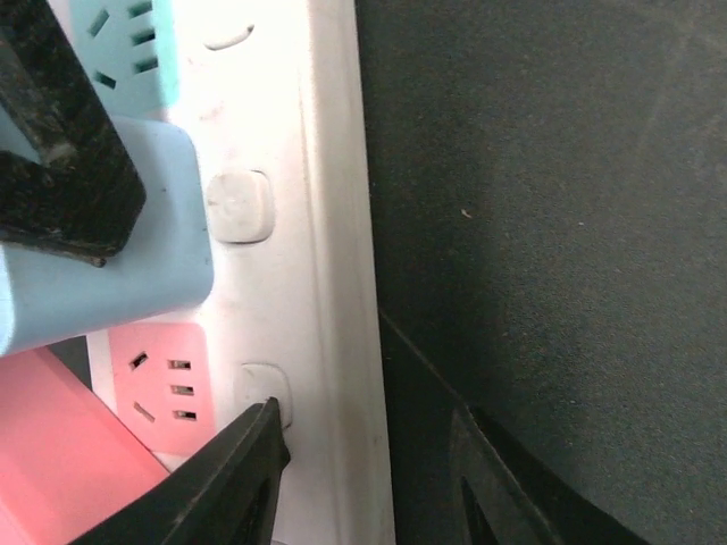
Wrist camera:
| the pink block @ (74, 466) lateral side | left |
